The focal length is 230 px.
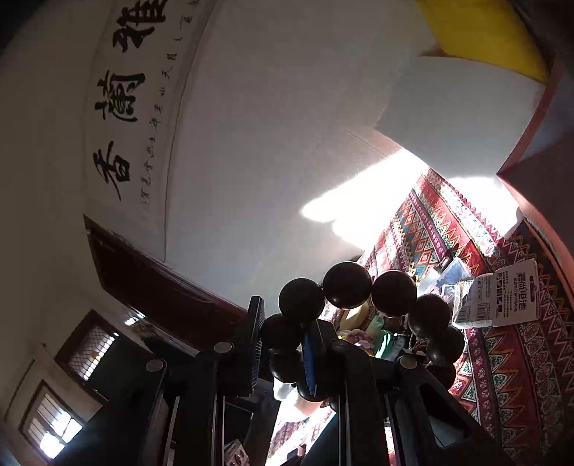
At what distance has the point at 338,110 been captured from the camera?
645mm

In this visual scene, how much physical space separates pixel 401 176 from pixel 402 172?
1.4cm

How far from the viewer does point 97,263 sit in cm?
150.0

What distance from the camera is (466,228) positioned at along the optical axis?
1.105 ft

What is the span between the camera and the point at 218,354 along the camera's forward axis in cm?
7.3

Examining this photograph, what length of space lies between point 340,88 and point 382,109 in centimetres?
14.8

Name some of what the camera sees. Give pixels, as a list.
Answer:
- battery pack (500, 301)

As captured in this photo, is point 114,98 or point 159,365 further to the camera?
point 114,98

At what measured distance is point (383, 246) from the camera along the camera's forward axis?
2.206 feet

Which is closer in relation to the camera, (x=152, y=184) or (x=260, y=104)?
(x=260, y=104)

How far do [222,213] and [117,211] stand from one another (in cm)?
77.4

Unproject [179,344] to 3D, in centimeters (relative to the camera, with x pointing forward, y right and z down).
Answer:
(184.5, -105.2, 107.7)

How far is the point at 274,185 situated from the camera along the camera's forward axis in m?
0.836

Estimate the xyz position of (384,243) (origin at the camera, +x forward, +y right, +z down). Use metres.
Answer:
(0.675, 0.309, 0.031)

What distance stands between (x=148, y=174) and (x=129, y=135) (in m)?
0.235

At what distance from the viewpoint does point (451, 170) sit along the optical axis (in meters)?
0.348

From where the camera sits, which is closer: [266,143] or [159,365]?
[159,365]

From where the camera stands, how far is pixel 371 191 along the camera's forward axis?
762mm
